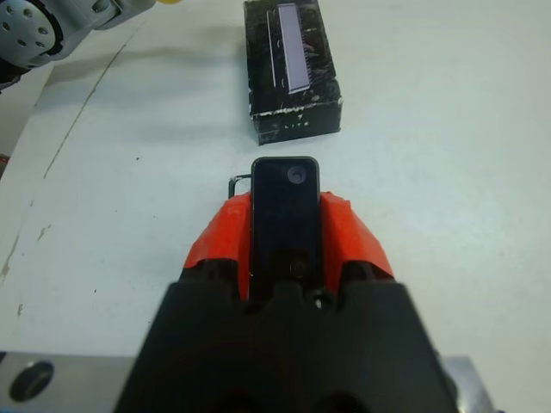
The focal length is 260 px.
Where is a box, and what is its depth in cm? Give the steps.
Position in the image: (295, 101)
Edge pixels: (248, 72), (334, 68)
Size in pixels = √((334 - 248)² + (72 - 68)²) = 86 px
Physical size ≈ 5.3 cm
Distance from the camera = focal length · physical size / size in pixels = 260 · 5.3 / 86 = 16.0 cm
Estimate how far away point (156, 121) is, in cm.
18.8
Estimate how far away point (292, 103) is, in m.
0.146
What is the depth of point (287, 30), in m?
0.172
